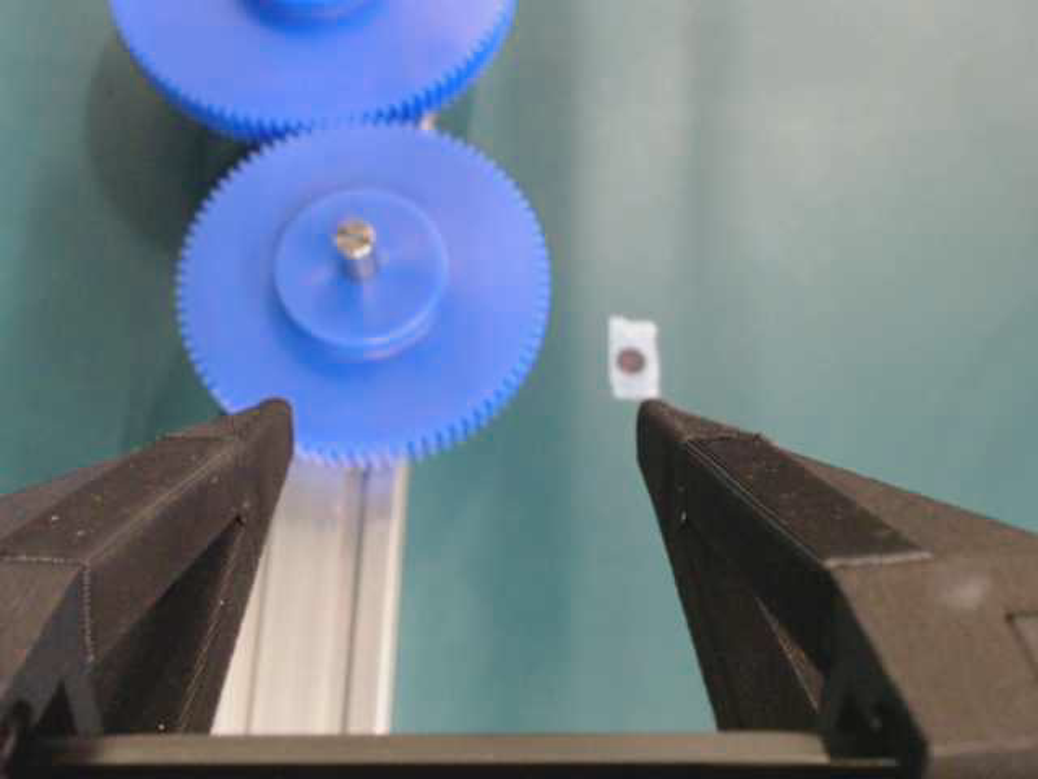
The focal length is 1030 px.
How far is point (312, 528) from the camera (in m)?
0.355
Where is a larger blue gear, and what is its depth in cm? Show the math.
Position in the image: (257, 72)
Edges: (143, 70), (480, 70)
Span in the image = 480 - 143 = 337 px
Real span ≈ 12.5 cm
Depth = focal length · real span / span in the image = 1030 · 12.5 / 337 = 38.2 cm
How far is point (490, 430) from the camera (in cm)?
38.5
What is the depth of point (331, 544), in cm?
35.4
